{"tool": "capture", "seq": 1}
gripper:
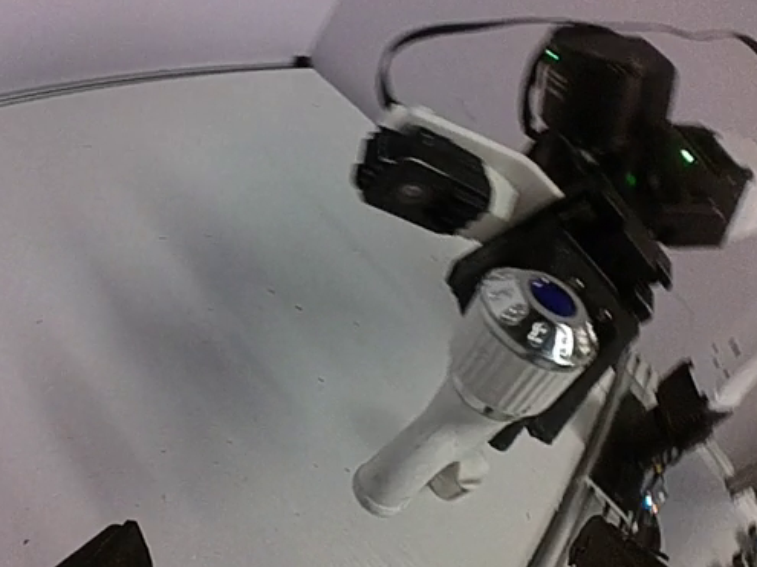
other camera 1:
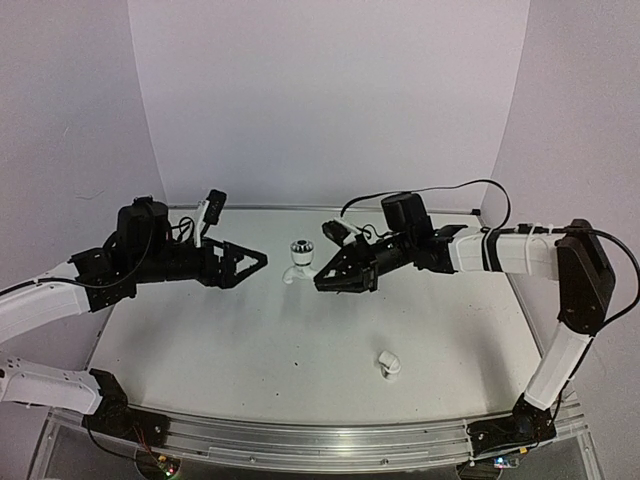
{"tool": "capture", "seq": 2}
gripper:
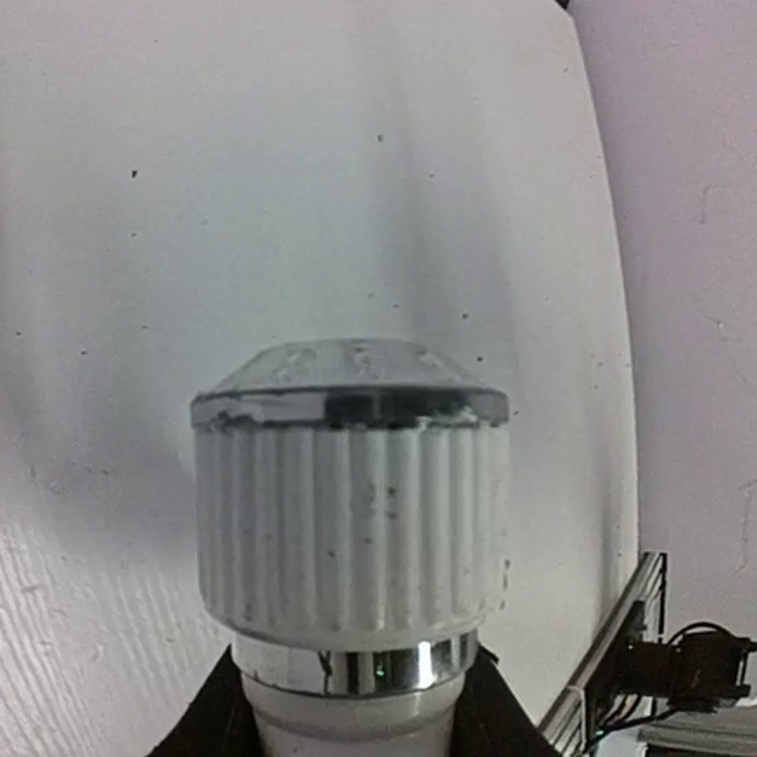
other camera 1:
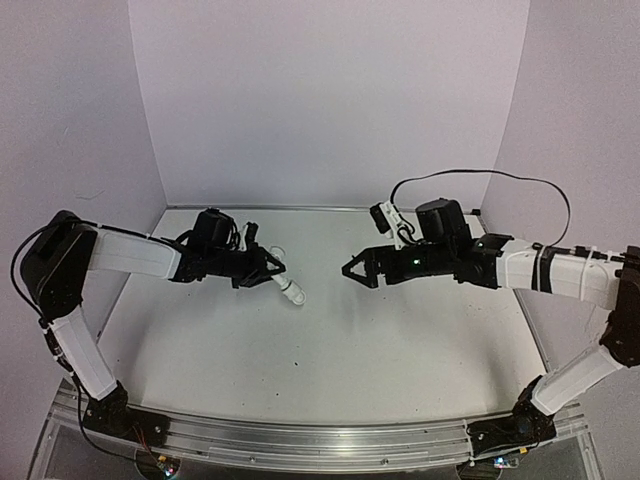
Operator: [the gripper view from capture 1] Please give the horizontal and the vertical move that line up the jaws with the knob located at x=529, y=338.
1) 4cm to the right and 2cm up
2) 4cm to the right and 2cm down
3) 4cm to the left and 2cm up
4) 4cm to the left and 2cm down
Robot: 1)
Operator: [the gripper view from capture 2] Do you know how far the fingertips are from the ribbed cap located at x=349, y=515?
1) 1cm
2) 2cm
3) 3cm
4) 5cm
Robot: 4)
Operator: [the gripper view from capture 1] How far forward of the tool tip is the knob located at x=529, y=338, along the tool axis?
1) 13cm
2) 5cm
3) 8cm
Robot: 2)
